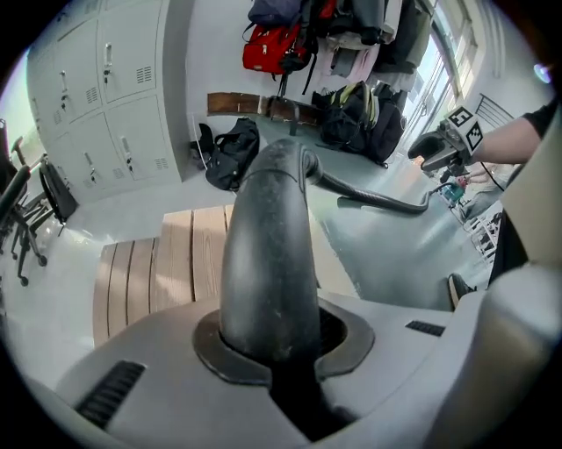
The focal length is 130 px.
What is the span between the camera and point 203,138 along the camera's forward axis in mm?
702

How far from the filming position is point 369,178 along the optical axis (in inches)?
20.56

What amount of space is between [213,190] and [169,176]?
0.927 ft

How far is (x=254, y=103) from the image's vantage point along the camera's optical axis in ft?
2.544

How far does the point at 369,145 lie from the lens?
71.3 cm

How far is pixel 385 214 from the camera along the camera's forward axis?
36.6 cm

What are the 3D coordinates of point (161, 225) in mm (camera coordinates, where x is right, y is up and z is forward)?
(-577, -19, 508)

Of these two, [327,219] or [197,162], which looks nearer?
[327,219]

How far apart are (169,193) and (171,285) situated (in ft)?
2.102

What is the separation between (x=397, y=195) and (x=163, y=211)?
45.66 inches

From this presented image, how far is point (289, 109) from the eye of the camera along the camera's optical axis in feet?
2.895

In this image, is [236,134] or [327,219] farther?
[236,134]

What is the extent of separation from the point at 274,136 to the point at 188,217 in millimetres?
519

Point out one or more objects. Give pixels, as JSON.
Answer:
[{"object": "red backpack", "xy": [274, 49]}]

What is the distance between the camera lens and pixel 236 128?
54.0cm

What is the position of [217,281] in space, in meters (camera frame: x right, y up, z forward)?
(-0.137, -0.129, 0.252)

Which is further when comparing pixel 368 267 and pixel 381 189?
pixel 381 189

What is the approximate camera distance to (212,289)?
0.240m
